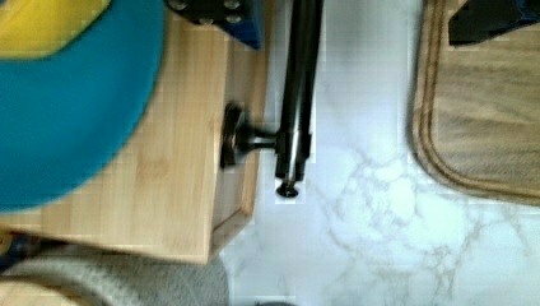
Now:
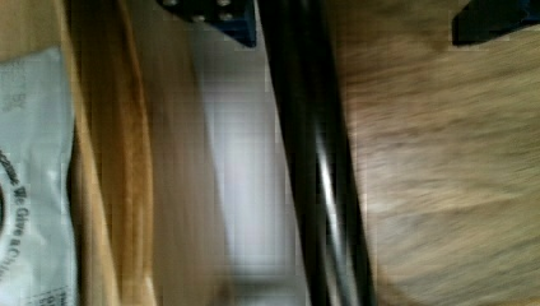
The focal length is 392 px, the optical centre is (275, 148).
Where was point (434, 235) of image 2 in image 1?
[472, 131]
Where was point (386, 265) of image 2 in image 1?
[439, 141]
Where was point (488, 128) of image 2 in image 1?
[524, 77]
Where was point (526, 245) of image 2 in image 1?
[526, 152]
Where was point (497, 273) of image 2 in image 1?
[503, 163]
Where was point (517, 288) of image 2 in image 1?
[513, 176]
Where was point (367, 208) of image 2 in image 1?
[437, 106]
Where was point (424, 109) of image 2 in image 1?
[489, 56]
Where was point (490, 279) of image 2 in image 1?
[498, 166]
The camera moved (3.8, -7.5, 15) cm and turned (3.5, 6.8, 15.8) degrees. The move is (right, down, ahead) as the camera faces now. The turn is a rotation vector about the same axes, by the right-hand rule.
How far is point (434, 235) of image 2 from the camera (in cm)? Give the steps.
Match in image 1: (472, 131)
Lens distortion: small
With the camera's turn undone = (472, 131) rotated by (-3.5, -6.8, -15.8) degrees = (409, 111)
Parallax in y = 111 − 235 = -124 px
Pixels from centre = 111 − 148 = -37 px
Depth = (focal length × move down − pixels from centre × move ahead) / parallax = (392 × (-7.5) − (-37) × 15) / (-124) = (-2940 − (-555)) / (-124) = -2385 / (-124) = 19.2 cm
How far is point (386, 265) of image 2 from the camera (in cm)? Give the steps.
Match in image 1: (439, 141)
Lens distortion: small
With the camera's turn undone = (439, 141) rotated by (-3.5, -6.8, -15.8) degrees = (382, 128)
Parallax in y = 128 − 265 = -137 px
Pixels from centre = 128 − 148 = -20 px
Depth = (focal length × move down − pixels from centre × move ahead) / parallax = (392 × (-7.5) − (-20) × 15) / (-137) = (-2940 − (-300)) / (-137) = -2640 / (-137) = 19.3 cm
